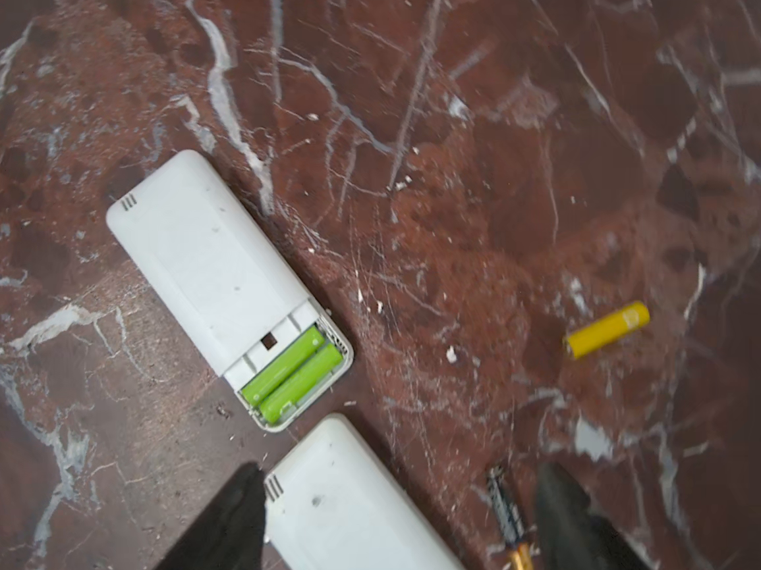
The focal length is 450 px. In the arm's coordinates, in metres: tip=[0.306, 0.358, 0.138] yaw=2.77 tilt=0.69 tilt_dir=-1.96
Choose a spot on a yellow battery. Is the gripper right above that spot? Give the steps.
Yellow battery: pixel (624, 320)
Where the gripper would land: (385, 399)
Offset right in the image ≈ 0.119 m
Offset up in the image ≈ 0.034 m
Image right, in the arm's axes = (cos(yaw), sin(yaw)) = (cos(2.77), sin(2.77)) = (-0.932, 0.363)
Image up, in the arm's axes = (-sin(yaw), cos(yaw)) = (-0.363, -0.932)
Move = offset right × image right + offset up × image up = 0.119 × (-0.932, 0.363) + 0.034 × (-0.363, -0.932) = (-0.123, 0.012) m
Goal = tip + move = (0.306, 0.358) + (-0.123, 0.012) = (0.183, 0.370) m
Length of the move = √((-0.123)² + 0.012²) = 0.124 m
Lined up (within 0.02 m)? 0.124 ≥ 0.02, so no
